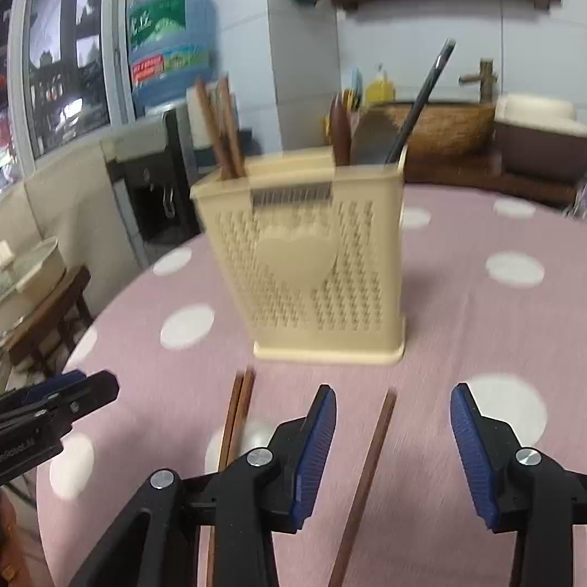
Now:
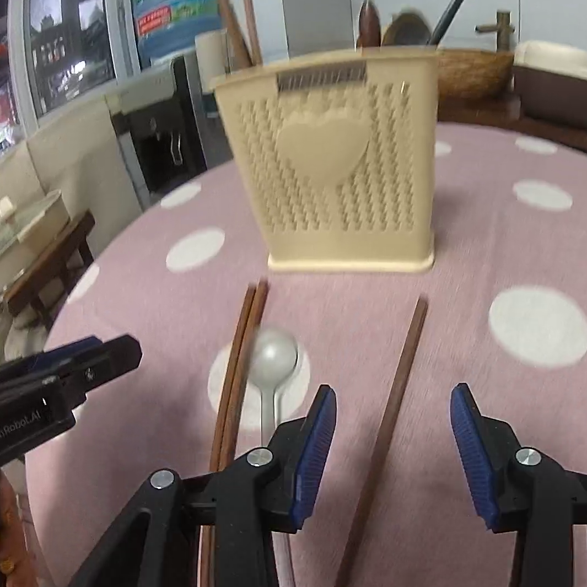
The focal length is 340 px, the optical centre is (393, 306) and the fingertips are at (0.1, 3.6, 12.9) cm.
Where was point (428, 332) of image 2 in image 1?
[395, 423]
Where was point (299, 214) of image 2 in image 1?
[279, 313]
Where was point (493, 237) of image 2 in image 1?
[462, 322]
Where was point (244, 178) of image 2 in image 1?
[226, 280]
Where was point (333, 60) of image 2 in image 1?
[301, 179]
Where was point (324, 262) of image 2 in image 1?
[303, 352]
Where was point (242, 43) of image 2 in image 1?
[221, 139]
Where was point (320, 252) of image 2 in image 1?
[299, 344]
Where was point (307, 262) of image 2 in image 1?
[288, 351]
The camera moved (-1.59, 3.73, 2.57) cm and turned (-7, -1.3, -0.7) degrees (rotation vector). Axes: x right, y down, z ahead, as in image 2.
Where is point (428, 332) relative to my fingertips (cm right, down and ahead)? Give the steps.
Match in image 1: (395, 423)
Lens distortion: too large to triangulate
Depth: about 20.7 cm
Right of the camera = (x - centre x) * depth / focal length = (428 - 393) * 20.7 / 340 = 2.1 cm
Down from the camera = (y - centre y) * depth / focal length = (332 - 306) * 20.7 / 340 = 1.6 cm
From the fingertips = (right, down, depth) - fingertips = (2.1, 1.6, 20.7) - (0.1, 3.6, 12.9) = (2.0, -2.0, 7.8) cm
If I closed now, would that point be between the fingertips? no
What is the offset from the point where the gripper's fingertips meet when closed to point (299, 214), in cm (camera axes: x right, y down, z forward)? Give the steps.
Match in image 1: (279, 313)
Lens distortion: too large to triangulate
Depth: about 22.4 cm
Right of the camera: about -6.6 cm
Down from the camera: about -6.4 cm
From the fingertips = (right, down, depth) - fingertips = (-6.6, -6.4, 22.4) - (0.1, 3.6, 12.9) = (-6.7, -10.0, 9.5) cm
If I closed now, would that point be between the fingertips? no
